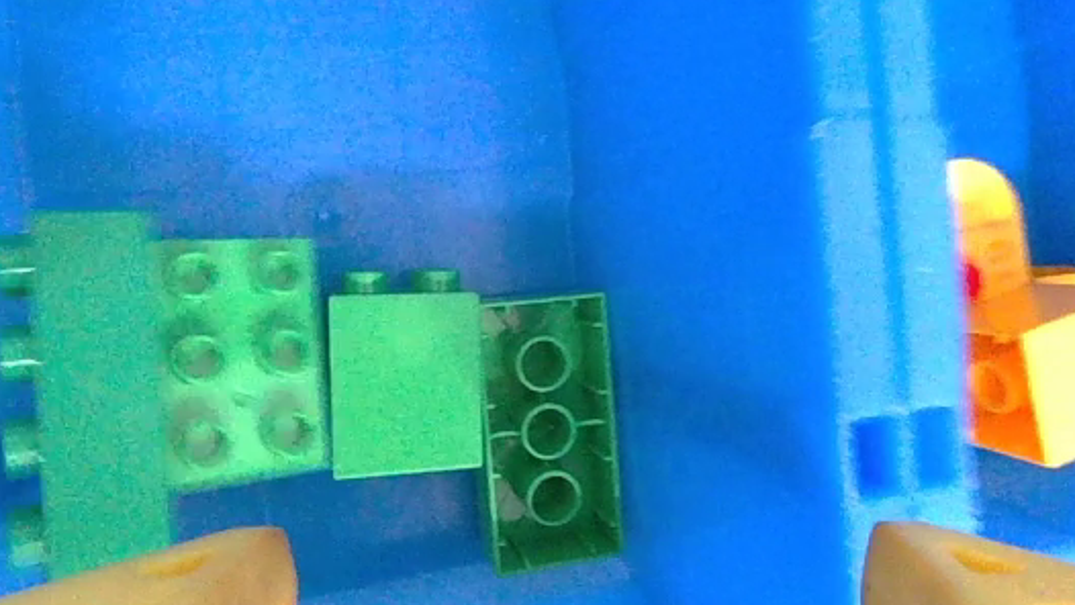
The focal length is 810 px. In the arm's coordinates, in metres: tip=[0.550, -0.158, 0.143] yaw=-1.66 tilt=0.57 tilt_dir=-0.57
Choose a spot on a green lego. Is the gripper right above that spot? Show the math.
Green lego: at (550, 430)
Going straight down, the gripper lands at: (467, 451)
Offset right in the picture ≈ 0.023 m
Offset up in the picture ≈ 0.001 m
Picture right, in the arm's axes = (cos(yaw), sin(yaw)) = (cos(-1.66), sin(-1.66)) = (-0.089, -0.996)
Picture up, in the arm's axes = (-sin(yaw), cos(yaw)) = (0.996, -0.089)
Move = offset right × picture right + offset up × picture up = 0.023 × (-0.089, -0.996) + 0.001 × (0.996, -0.089) = (-0.001, -0.023) m
New position = tip + move = (0.550, -0.158) + (-0.001, -0.023) = (0.549, -0.181) m
Distance to move = √((-0.001)² + (-0.023)²) = 0.023 m
Lined up (within 0.02 m)? 0.023 ≥ 0.02, so no
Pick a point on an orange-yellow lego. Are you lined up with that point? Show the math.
Orange-yellow lego: at (1069, 379)
Going straight down, the gripper lands at: (467, 451)
Offset right in the picture ≈ 0.132 m
Offset up in the picture ≈ 0.014 m
Picture right, in the arm's axes = (cos(yaw), sin(yaw)) = (cos(-1.66), sin(-1.66)) = (-0.089, -0.996)
Picture up, in the arm's axes = (-sin(yaw), cos(yaw)) = (0.996, -0.089)
Move = offset right × picture right + offset up × picture up = 0.132 × (-0.089, -0.996) + 0.014 × (0.996, -0.089) = (0.002, -0.133) m
New position = tip + move = (0.550, -0.158) + (0.002, -0.133) = (0.552, -0.291) m
Distance to move = √(0.002² + (-0.133)²) = 0.133 m
Lined up (within 0.02 m)? 0.133 ≥ 0.02, so no
